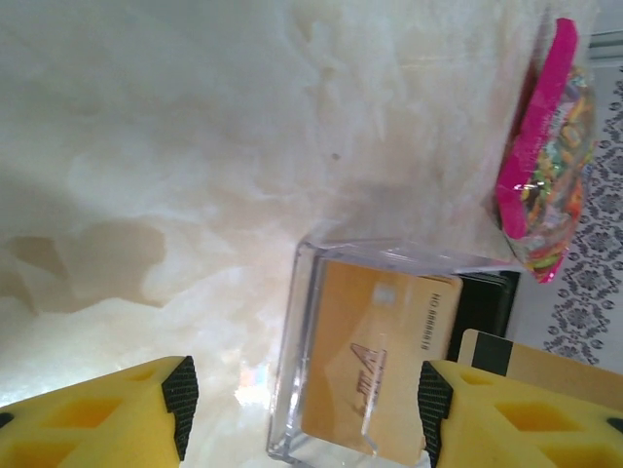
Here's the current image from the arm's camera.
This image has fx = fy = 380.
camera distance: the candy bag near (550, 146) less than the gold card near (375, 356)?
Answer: No
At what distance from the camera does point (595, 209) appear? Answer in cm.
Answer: Around 57.8 cm
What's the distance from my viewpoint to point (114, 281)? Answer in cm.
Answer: Around 11.0 cm
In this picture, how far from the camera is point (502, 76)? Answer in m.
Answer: Around 0.312 m
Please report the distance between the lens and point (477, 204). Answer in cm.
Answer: Around 32.9 cm
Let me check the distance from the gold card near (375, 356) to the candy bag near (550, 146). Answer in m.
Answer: Around 0.309 m
